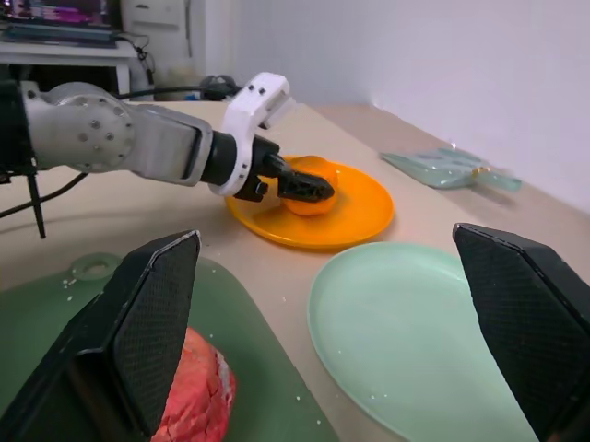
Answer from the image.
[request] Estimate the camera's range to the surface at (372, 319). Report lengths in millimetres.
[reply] 294
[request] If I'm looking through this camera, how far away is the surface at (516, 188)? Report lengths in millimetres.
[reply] 499
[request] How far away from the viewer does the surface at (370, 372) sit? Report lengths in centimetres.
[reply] 25.0
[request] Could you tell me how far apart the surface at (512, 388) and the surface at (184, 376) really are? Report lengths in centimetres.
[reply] 13.3
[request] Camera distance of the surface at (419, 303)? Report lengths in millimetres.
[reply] 313
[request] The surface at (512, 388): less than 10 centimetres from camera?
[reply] Yes.
